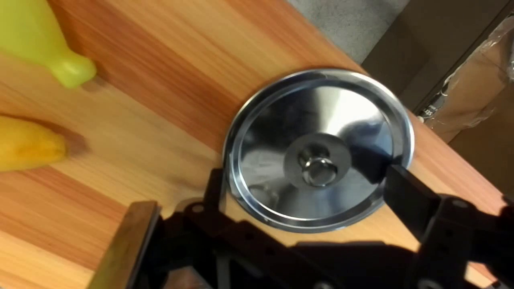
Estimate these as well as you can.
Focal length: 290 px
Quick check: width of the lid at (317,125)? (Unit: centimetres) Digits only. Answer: 10.2
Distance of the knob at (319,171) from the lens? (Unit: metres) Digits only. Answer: 0.155
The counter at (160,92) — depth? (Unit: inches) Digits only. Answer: 5.7
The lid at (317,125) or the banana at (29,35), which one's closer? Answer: banana
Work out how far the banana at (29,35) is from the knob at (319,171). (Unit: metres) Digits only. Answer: 0.139
